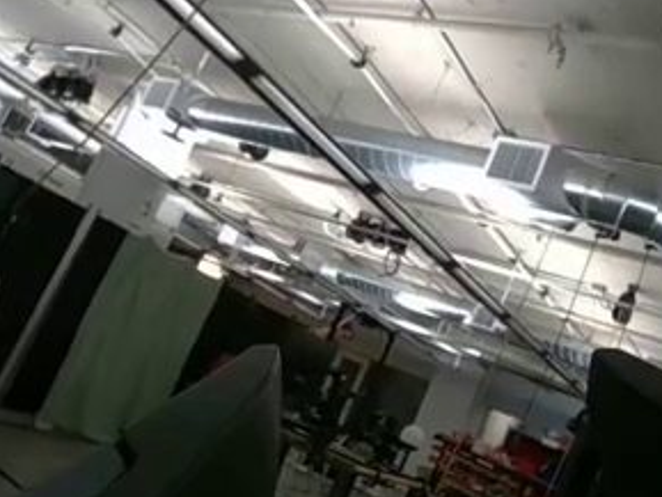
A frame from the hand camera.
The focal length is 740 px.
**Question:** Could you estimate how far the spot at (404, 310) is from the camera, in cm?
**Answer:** 553

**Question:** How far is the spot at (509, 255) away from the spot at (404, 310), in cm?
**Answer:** 89

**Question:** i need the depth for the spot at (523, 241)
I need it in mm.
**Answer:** 5418

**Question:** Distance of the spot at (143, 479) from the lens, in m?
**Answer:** 0.07

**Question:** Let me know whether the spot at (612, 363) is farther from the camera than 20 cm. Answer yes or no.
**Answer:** no

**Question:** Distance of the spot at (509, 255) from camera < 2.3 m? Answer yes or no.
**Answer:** no

